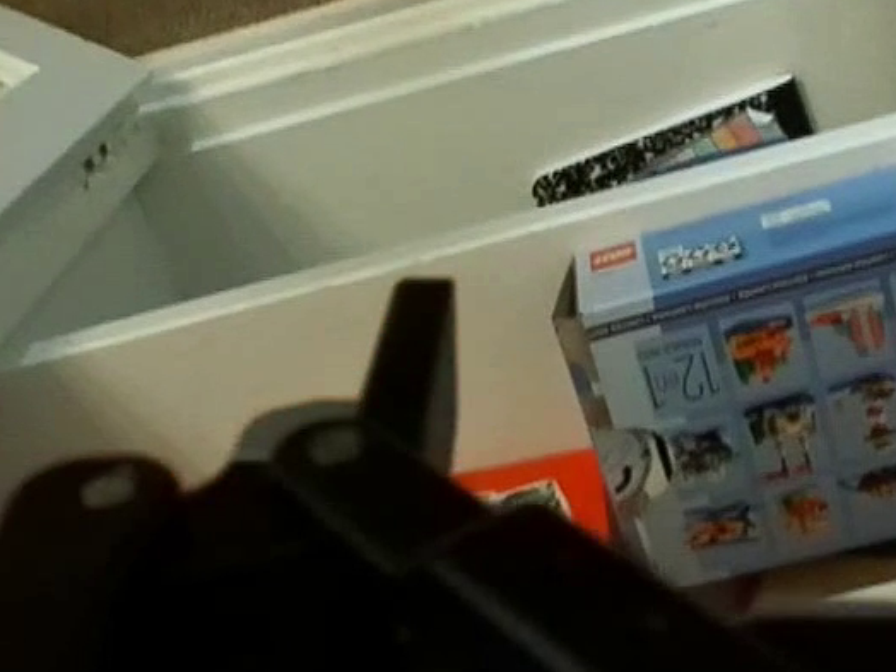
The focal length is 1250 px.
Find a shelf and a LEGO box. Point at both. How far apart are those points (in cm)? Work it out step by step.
Shelf: pixel (183, 368), depth: about 56.4 cm
LEGO box: pixel (867, 377), depth: about 49.9 cm
Difference across the image: about 29.1 cm
Depth difference = 56.4 - 49.9 = 6.5 cm
Distance = sqrt(difference across the image^2 + depth difference^2) = sqrt(29.1^2 + 6.5^2) = 29.8 cm
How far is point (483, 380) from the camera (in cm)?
56.7
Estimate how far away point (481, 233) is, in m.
0.556
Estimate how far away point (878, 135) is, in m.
0.538
